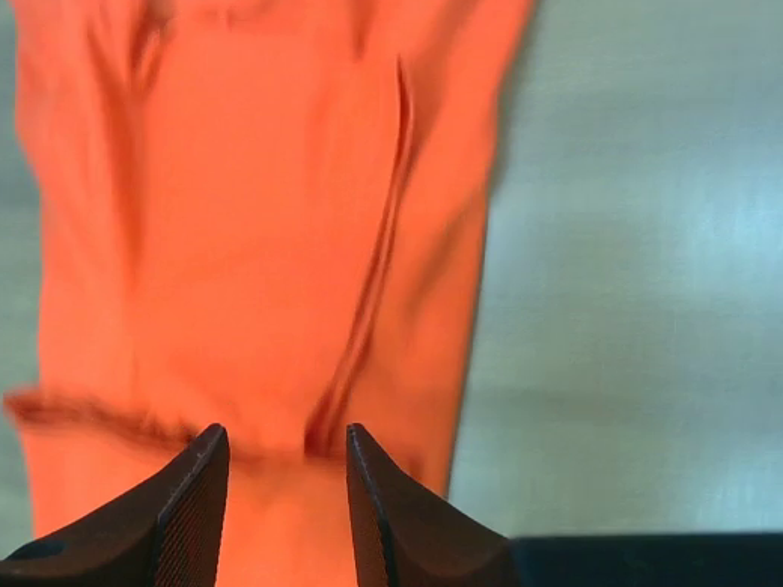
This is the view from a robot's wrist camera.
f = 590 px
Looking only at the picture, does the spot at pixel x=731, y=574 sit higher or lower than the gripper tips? Lower
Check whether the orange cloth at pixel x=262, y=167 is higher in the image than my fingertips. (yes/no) Yes
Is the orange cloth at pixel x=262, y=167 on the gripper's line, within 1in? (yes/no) Yes
